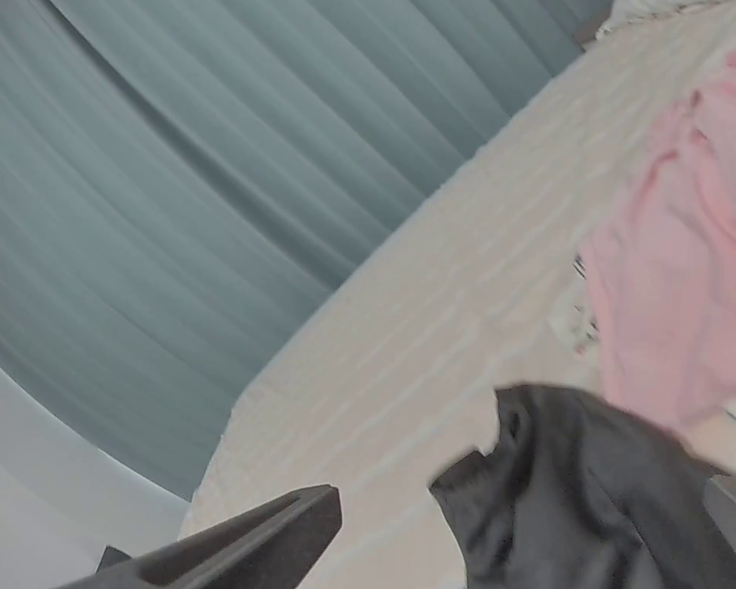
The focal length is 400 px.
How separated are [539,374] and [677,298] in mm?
140

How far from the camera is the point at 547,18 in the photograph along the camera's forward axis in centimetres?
110.4

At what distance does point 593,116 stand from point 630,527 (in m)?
0.592

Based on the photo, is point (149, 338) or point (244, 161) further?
point (149, 338)

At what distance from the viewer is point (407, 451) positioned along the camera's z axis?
0.360 meters

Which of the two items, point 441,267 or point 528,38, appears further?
point 528,38

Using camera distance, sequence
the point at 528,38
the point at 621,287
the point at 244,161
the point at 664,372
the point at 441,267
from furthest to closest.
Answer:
the point at 244,161, the point at 528,38, the point at 441,267, the point at 621,287, the point at 664,372

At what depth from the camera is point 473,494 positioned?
8.17 inches

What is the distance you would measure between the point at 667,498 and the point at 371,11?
4.772 feet

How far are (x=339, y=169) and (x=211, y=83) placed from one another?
546 millimetres

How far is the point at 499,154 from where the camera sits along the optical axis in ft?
2.623

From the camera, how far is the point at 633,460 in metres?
0.146

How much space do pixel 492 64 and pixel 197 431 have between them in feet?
6.885

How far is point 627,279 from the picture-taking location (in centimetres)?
18.2

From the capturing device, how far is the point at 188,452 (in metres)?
2.094

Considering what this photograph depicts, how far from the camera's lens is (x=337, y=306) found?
106.4 cm

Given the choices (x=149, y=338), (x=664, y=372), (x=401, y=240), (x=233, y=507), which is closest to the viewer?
(x=664, y=372)

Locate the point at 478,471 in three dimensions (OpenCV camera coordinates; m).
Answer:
(0.060, 0.105, 0.218)

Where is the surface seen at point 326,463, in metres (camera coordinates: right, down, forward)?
(-0.059, 0.207, 0.493)

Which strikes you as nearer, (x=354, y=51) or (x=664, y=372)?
(x=664, y=372)

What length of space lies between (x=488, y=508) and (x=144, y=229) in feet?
5.595

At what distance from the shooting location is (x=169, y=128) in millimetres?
1391

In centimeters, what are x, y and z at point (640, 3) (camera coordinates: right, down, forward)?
(55.8, -68.3, 63.0)
